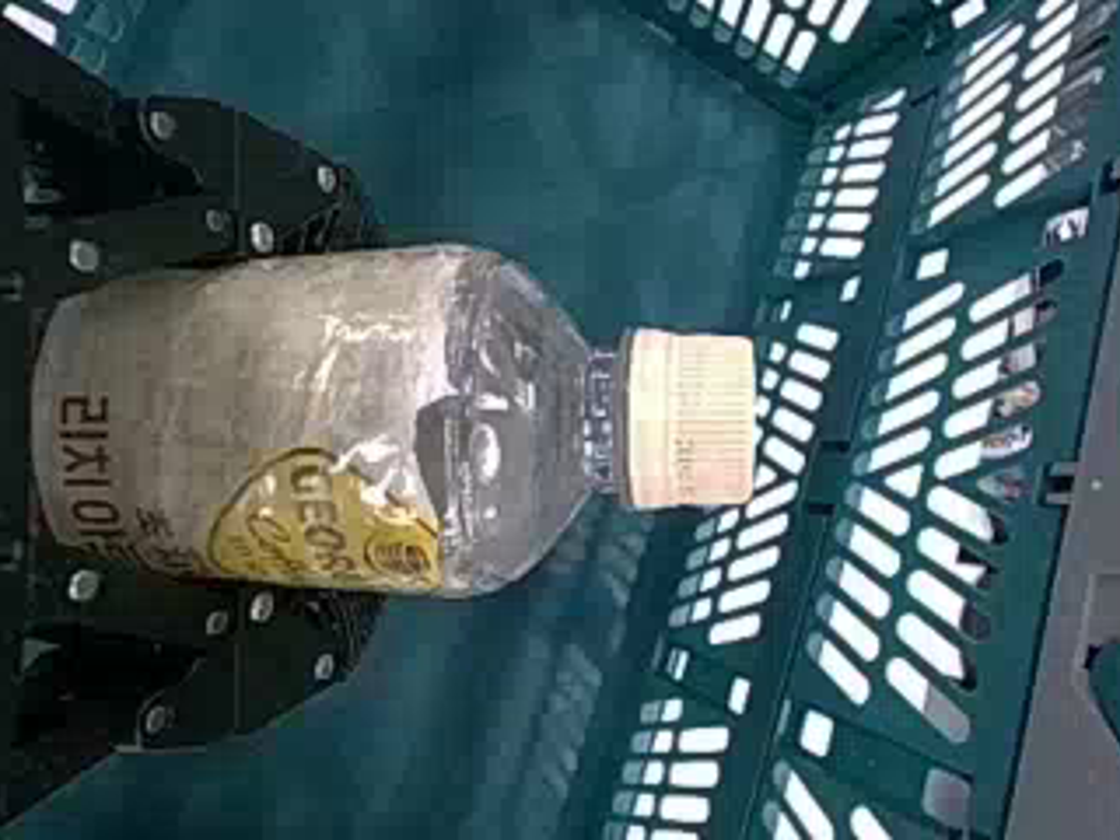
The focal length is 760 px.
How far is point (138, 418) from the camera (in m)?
0.14
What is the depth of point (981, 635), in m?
0.20
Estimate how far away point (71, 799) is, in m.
0.27
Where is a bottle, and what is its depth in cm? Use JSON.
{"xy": [341, 421], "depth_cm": 12.5}
